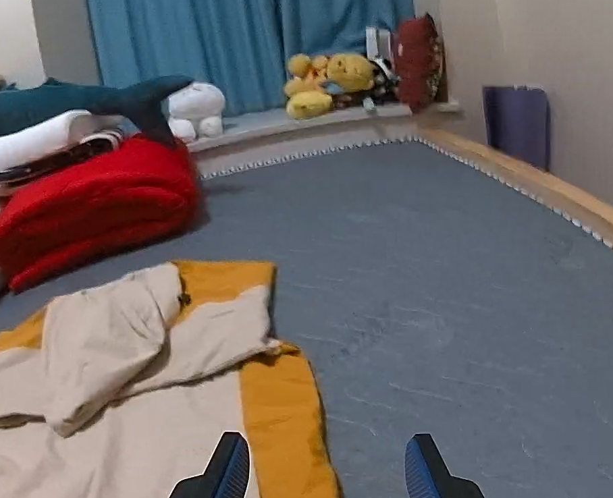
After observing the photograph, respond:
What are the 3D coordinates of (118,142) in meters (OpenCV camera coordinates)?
(-0.507, -0.311, 1.039)

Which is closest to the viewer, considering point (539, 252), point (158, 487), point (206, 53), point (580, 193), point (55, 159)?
point (158, 487)

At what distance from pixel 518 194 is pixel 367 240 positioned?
0.425 metres

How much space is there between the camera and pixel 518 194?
92.6 centimetres

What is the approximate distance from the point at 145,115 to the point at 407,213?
0.734 m

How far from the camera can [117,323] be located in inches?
22.58

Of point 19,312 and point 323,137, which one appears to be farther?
point 323,137

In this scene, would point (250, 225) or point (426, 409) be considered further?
point (250, 225)

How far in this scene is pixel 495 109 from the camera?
4.162ft

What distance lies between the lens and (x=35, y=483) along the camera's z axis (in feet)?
1.217

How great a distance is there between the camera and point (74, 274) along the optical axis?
95.0 centimetres

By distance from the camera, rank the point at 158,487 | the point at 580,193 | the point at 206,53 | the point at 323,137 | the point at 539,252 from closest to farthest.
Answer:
the point at 158,487
the point at 539,252
the point at 580,193
the point at 323,137
the point at 206,53

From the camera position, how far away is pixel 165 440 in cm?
42.5

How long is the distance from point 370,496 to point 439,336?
0.257m

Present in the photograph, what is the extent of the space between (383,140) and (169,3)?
1283 mm

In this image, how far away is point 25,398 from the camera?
0.515m

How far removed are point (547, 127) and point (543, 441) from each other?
3.982 ft

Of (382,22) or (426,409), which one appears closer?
(426,409)

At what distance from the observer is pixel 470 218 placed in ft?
2.750

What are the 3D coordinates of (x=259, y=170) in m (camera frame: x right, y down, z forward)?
(-0.161, -0.276, 1.430)

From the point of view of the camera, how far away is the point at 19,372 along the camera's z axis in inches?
22.55

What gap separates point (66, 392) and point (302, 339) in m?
0.341

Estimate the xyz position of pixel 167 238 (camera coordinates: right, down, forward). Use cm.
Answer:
(-34.8, -3.5, 101.7)
